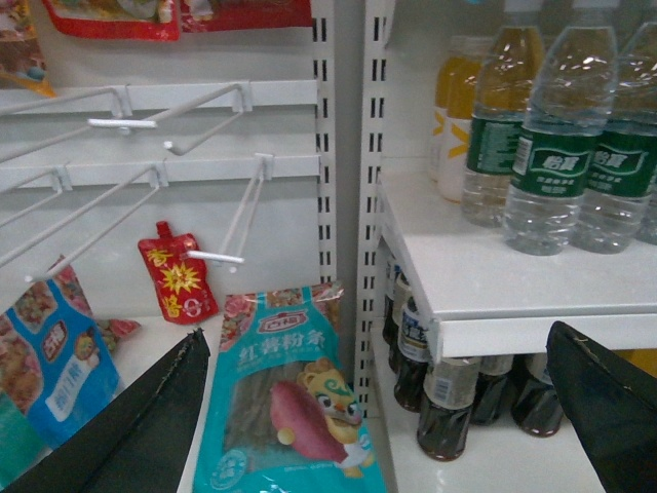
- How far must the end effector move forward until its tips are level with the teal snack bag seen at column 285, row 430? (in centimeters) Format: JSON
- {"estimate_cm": 22.3}
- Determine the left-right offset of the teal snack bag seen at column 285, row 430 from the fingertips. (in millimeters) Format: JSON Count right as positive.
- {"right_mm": -63}
